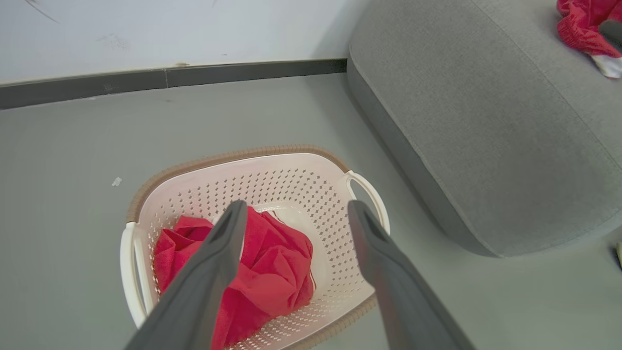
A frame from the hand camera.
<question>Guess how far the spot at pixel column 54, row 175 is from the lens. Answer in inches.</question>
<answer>14.2in from the camera.</answer>
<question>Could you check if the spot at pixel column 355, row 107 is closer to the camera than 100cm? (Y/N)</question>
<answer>Y.</answer>
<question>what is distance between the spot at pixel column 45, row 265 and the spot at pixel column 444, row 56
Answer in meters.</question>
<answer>Just about 0.644m.</answer>
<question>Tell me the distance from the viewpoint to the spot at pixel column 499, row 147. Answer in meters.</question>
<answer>0.378m.</answer>
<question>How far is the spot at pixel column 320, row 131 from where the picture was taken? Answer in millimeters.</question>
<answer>It's about 594mm away.</answer>
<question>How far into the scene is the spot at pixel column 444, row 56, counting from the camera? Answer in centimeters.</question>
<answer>40.6cm from the camera.</answer>
